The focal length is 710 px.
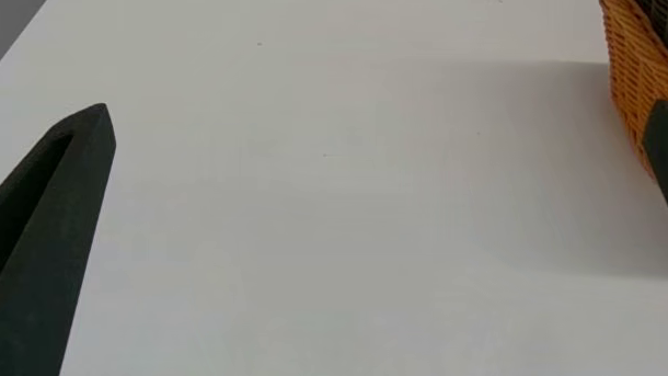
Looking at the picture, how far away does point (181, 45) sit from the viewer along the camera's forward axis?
20.02 inches

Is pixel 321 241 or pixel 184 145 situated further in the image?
pixel 184 145

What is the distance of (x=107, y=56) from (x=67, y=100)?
0.181 feet

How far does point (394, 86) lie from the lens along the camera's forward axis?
0.489 meters

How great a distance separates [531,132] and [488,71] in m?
0.072

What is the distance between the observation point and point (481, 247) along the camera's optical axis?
38.3 centimetres

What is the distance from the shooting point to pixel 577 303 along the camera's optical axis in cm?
35.8

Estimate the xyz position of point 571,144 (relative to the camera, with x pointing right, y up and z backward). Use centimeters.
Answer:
(15.4, 2.9, -45.6)

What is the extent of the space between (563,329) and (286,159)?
0.600 ft

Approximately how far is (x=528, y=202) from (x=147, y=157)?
225mm

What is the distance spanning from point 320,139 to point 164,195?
10.3 cm

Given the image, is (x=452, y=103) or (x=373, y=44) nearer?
(x=452, y=103)

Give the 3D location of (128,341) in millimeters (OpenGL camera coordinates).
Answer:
(-93, -69, -324)

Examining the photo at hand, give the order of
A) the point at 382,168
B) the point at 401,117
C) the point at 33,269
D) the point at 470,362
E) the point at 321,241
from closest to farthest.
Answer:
the point at 33,269
the point at 470,362
the point at 321,241
the point at 382,168
the point at 401,117

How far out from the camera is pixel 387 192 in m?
0.410

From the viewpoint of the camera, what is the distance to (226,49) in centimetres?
50.8

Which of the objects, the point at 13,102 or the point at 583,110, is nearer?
the point at 13,102

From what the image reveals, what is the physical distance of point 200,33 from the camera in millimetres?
523

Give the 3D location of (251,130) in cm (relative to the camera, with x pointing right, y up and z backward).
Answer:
(-5.2, 3.6, -44.3)

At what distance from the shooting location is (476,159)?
438 mm

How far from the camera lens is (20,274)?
8.2 cm

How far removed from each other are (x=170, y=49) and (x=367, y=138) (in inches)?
6.46

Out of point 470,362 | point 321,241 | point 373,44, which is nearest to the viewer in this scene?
point 470,362
